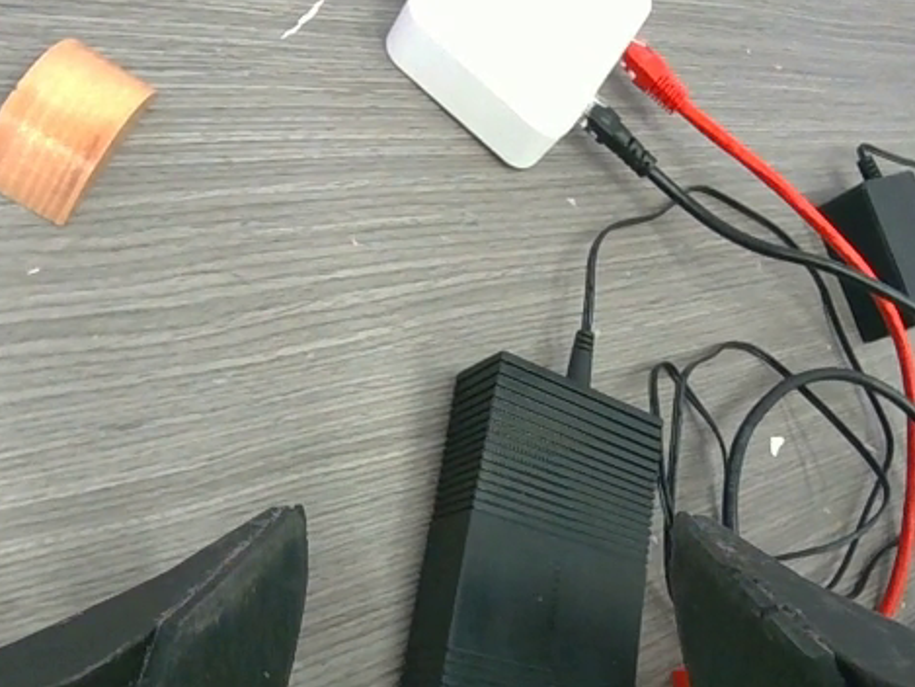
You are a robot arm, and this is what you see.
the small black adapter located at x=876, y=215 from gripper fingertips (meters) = 0.312
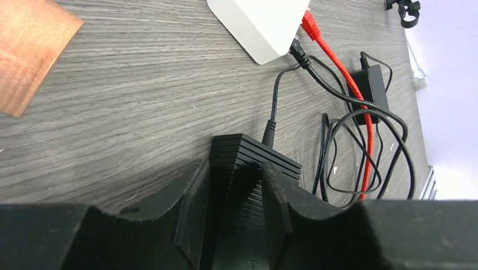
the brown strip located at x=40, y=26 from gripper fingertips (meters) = 0.111
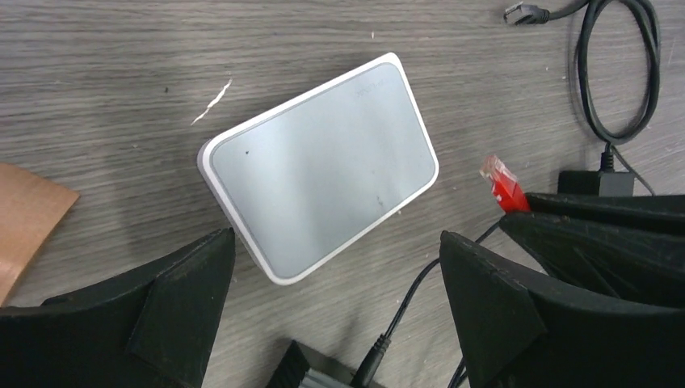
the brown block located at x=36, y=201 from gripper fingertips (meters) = 0.109
